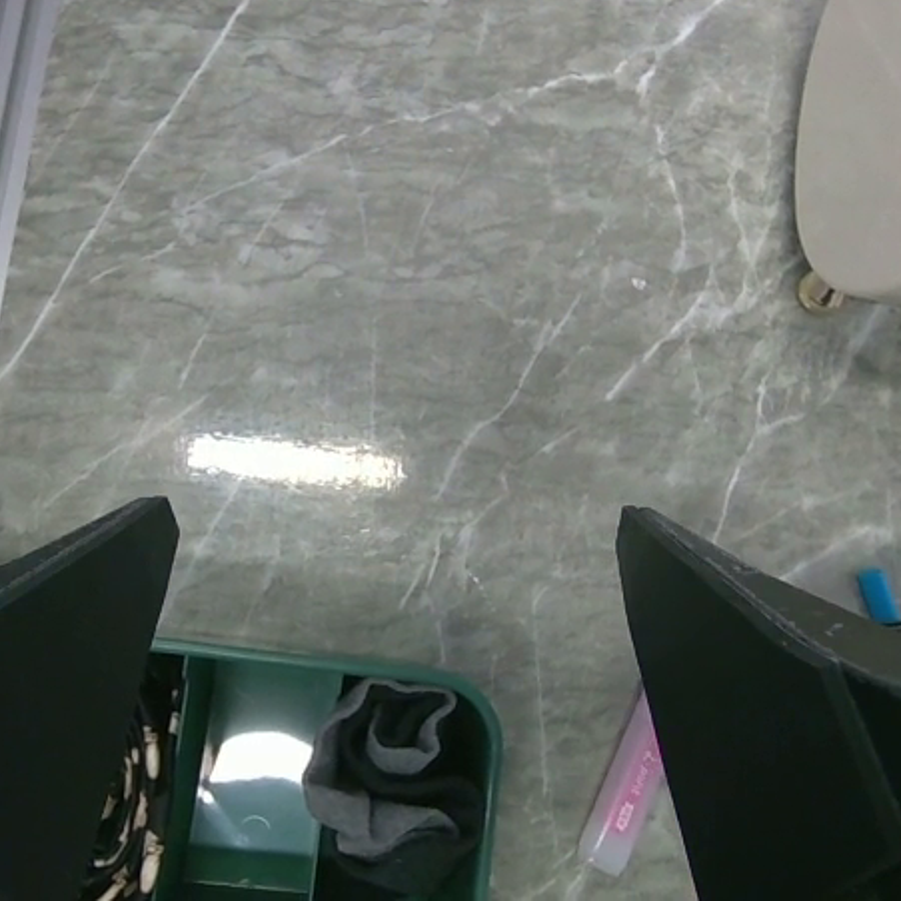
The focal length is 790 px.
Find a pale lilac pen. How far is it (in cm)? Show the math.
Position in the image: (634, 780)
Opposite edges: (605, 776), (653, 795)
Span in the image = √((653 − 605)² + (795 − 776)²) = 52 px
Actual span ≈ 2.3 cm
Depth = focal length × actual span ÷ span in the image = 790 × 2.3 ÷ 52 = 34.9 cm
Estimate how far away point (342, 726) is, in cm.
30.0
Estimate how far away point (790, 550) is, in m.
0.406
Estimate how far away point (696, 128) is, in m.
0.436
